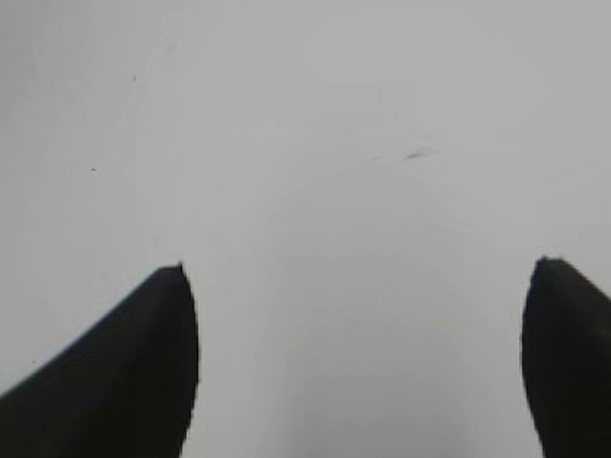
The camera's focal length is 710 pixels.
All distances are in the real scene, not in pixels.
[INFO] direct distance the point at (229, 95)–the point at (285, 452): 0.19 m
[INFO] the point at (285, 452) camera depth: 0.30 m
[INFO] distance from camera to the point at (419, 353): 0.32 m
[INFO] the point at (337, 264)–the point at (419, 353) distance: 0.06 m
[INFO] the point at (556, 333) depth value: 0.10 m
